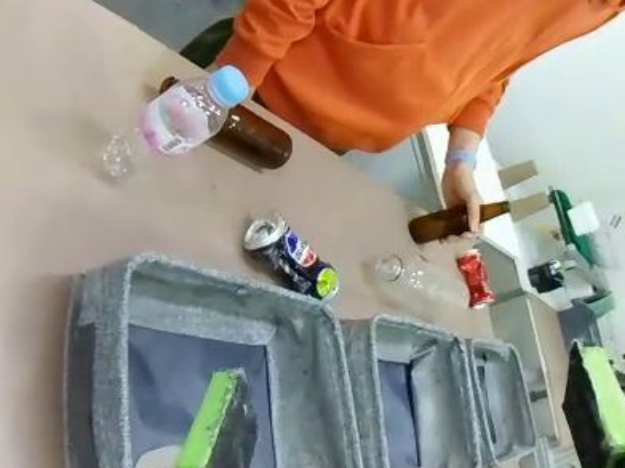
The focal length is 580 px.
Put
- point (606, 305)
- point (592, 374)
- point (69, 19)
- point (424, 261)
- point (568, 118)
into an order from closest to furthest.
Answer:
point (592, 374) < point (69, 19) < point (424, 261) < point (606, 305) < point (568, 118)

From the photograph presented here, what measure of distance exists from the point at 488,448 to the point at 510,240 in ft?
3.25

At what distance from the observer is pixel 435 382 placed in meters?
0.86

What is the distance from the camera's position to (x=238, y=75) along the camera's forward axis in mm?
458

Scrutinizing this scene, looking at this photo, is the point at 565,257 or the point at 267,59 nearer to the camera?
the point at 267,59

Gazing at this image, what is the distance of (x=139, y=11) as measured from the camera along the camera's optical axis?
196.4 cm

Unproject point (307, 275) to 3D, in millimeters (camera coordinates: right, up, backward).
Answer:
(-6, -49, -686)

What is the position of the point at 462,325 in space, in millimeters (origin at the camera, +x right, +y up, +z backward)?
(306, -186, -1147)

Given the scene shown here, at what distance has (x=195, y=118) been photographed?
1.557ft

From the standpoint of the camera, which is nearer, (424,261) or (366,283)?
(366,283)

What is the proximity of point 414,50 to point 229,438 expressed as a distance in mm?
756

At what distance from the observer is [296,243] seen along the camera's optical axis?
693 mm

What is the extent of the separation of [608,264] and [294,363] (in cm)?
226.0

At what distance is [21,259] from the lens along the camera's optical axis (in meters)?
0.43

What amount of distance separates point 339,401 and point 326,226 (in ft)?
1.04

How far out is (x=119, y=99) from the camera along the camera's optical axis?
581 mm

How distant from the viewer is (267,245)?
64.0cm

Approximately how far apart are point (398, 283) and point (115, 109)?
575 mm

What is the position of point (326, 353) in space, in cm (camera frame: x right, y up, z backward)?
(1.5, -12.8, -60.8)

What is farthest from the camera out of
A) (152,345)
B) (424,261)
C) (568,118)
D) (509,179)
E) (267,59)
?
(568,118)

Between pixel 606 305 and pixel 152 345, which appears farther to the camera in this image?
pixel 606 305

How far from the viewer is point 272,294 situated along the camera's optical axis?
537 mm

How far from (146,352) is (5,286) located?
138 mm
